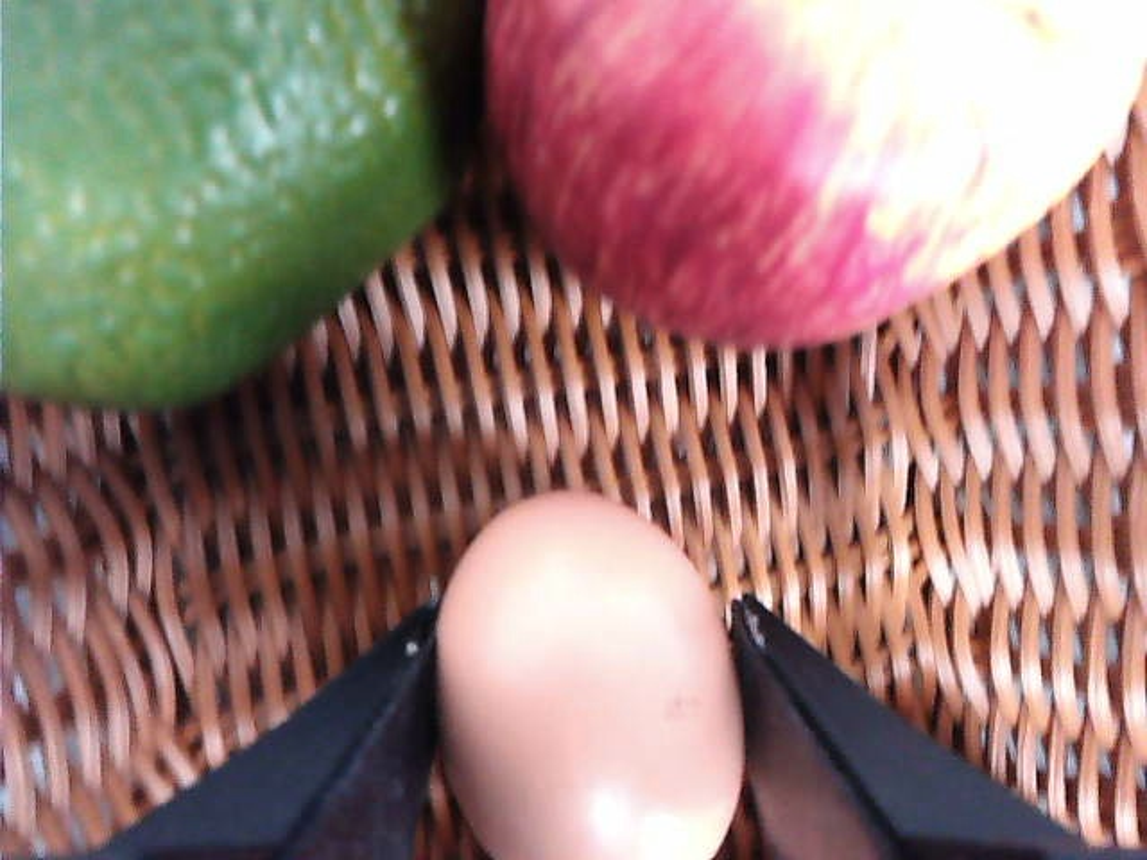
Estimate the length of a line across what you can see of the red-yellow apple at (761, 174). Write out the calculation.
Real span ≈ 6.1 cm
Endpoints: (511, 174), (1083, 174)
Span in the image = 1083 − 511 = 572 px
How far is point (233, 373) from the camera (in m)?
0.11
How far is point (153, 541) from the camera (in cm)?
13.2
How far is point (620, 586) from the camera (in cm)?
10.1
